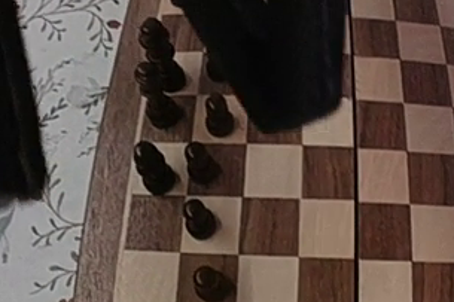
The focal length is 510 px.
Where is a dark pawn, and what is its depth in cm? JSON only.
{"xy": [221, 124], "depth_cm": 26.8}
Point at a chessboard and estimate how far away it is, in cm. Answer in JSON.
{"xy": [410, 228], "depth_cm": 25.4}
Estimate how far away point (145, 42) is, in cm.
23.8
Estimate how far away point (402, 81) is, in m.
0.28
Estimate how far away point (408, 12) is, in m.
0.29
